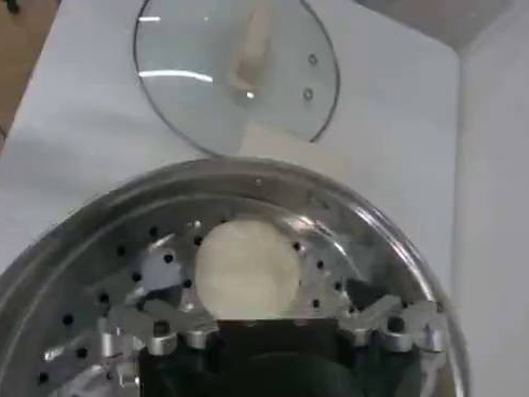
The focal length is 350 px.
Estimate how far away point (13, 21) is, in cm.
113.4
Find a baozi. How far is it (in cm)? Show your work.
Pixel: (246, 270)
Opposite edges: (194, 269), (300, 269)
Span in the image = 300 − 194 = 106 px
True span ≈ 7.2 cm
Depth = focal length × true span / span in the image = 350 × 7.2 / 106 = 23.8 cm
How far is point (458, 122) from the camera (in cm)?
57.5
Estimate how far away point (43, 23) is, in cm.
116.0
